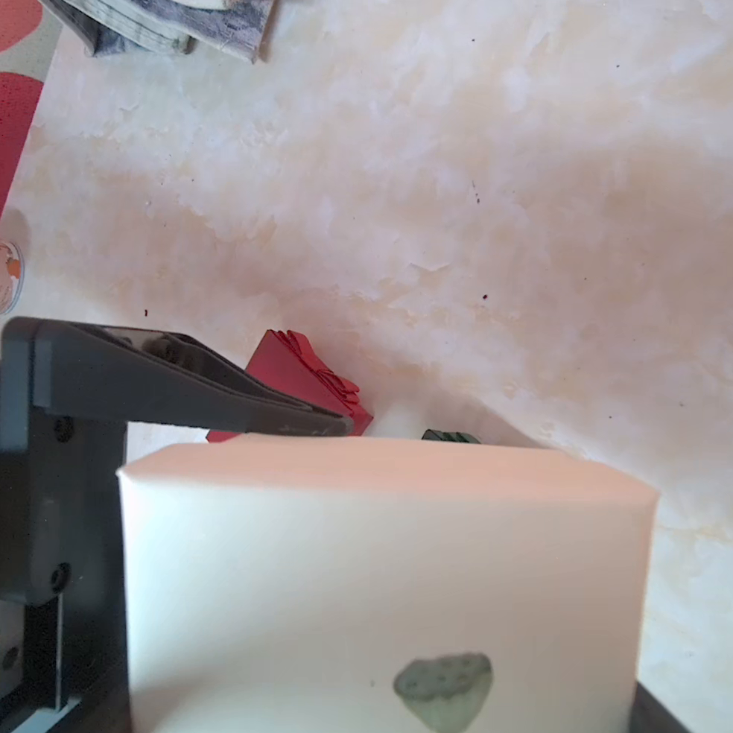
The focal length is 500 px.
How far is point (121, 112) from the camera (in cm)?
45.9
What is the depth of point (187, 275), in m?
0.41
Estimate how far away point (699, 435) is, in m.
0.24
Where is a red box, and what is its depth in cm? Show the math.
Position in the image: (287, 365)
Endpoints: (258, 344), (358, 401)
Size in the image = sqrt((358 - 258)^2 + (401 - 344)^2) = 115 px
Physical size: about 7.3 cm
Distance from the camera = focal length * physical size / size in the image = 500 * 7.3 / 115 = 31.7 cm
